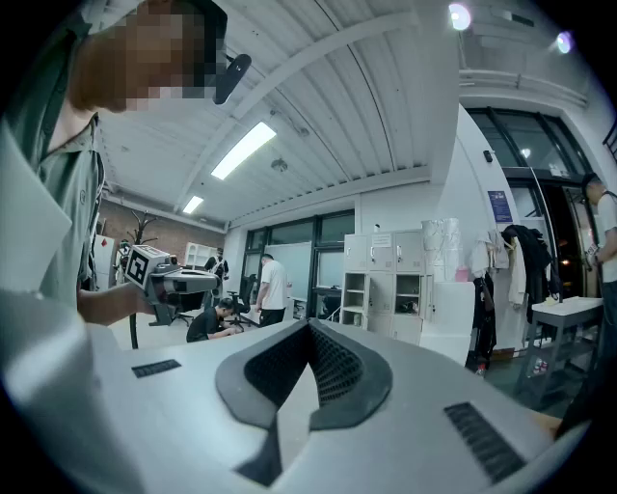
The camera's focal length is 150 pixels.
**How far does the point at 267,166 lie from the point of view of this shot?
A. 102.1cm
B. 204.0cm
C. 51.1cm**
B

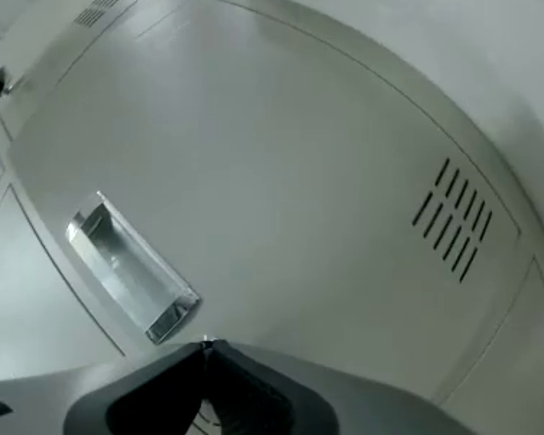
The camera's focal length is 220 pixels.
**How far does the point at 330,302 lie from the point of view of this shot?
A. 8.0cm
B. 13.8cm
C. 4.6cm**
B

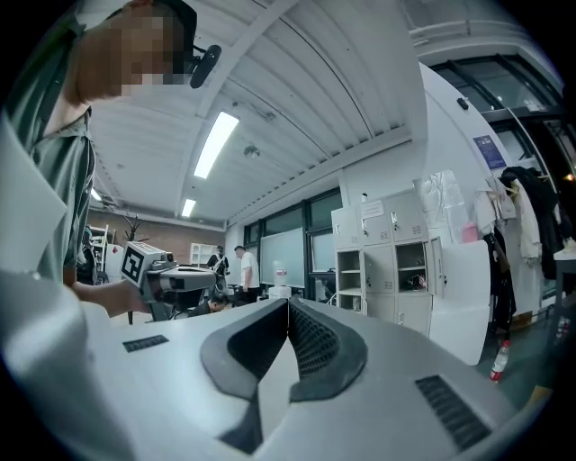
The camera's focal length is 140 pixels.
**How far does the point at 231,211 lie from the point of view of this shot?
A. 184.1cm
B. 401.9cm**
B

